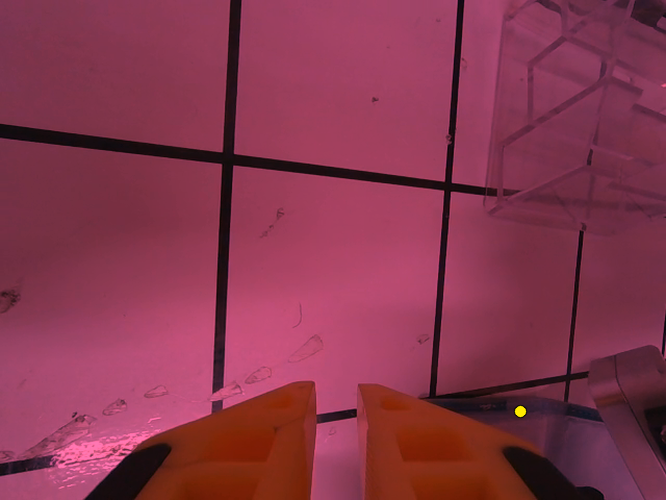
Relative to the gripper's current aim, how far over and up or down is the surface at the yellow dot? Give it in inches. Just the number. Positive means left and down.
-3.9, 3.9

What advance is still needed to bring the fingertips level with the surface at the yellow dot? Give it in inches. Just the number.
3.5

